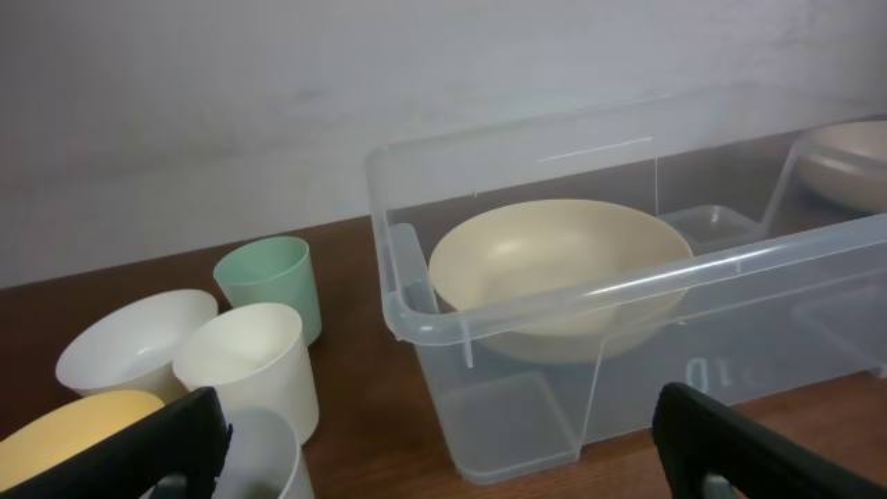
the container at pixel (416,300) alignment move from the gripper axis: left by 13 mm, down by 40 mm
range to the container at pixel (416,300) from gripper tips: 115 mm
